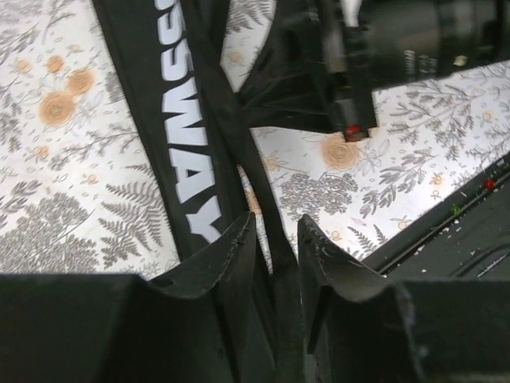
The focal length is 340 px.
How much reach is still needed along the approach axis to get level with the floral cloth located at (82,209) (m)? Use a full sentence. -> Along where the gripper points, the separation between its tips and the floral cloth is 0.128 m.
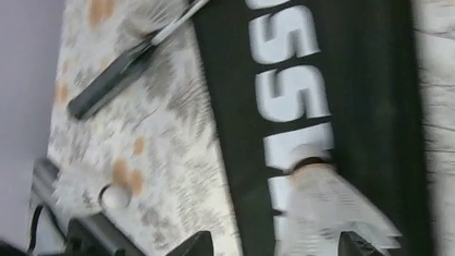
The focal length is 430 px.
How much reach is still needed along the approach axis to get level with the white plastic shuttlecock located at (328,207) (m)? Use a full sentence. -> Along where the gripper points, the separation between its tips and the white plastic shuttlecock located at (328,207) is 0.062 m.
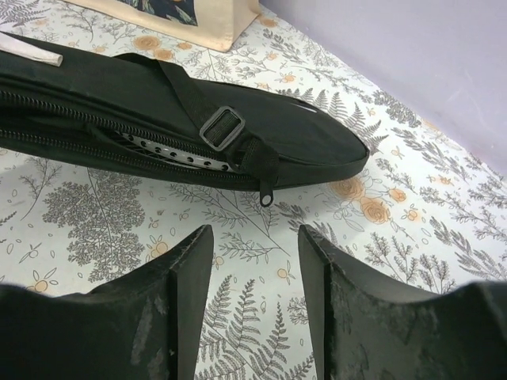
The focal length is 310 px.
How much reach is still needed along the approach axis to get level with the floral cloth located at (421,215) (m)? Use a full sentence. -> Along where the gripper points, the separation between its tips and the floral cloth located at (421,215) is 0.109 m.
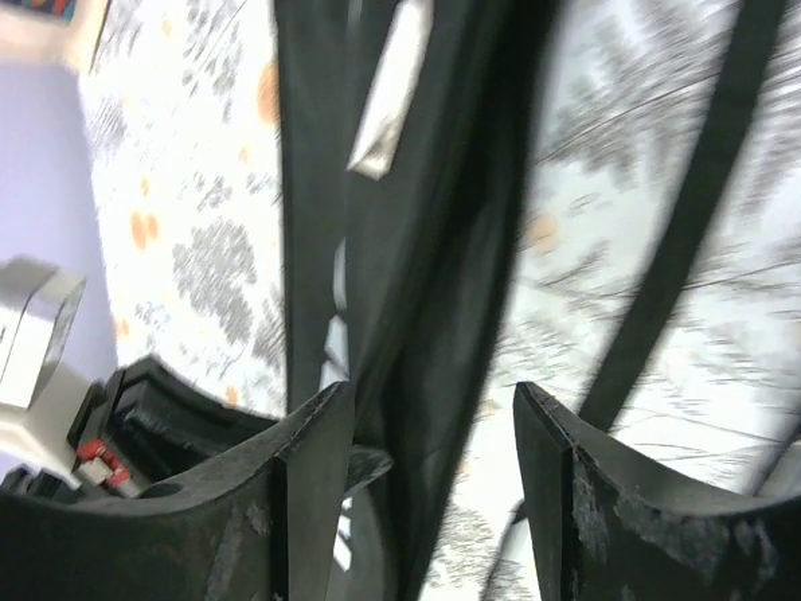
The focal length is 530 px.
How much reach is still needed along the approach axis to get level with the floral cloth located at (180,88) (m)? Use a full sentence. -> Along where the gripper points, the separation between its tips and the floral cloth located at (180,88) is 0.329 m.
